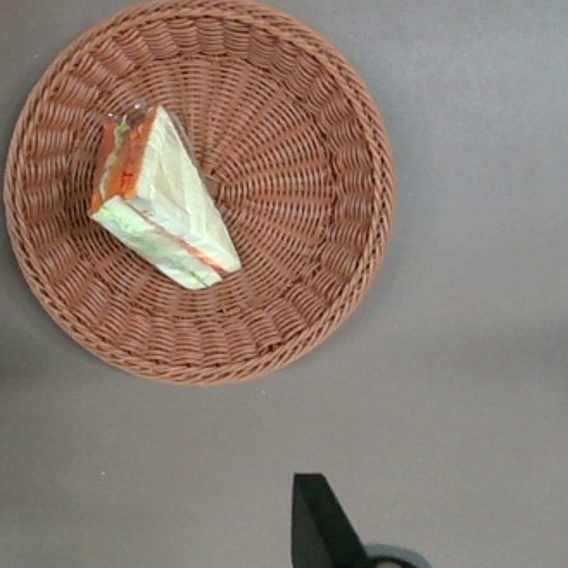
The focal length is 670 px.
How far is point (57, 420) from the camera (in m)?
0.579
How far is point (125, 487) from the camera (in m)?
0.585
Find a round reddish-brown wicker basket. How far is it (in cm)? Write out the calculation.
Location: (280, 118)
Edge pixels: (6, 189), (392, 189)
Size in the image = 392 - 6 = 386 px
Real size ≈ 29.0 cm
Depth = focal length × real size / size in the image = 670 × 29.0 / 386 = 50.3 cm
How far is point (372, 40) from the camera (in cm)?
53.9
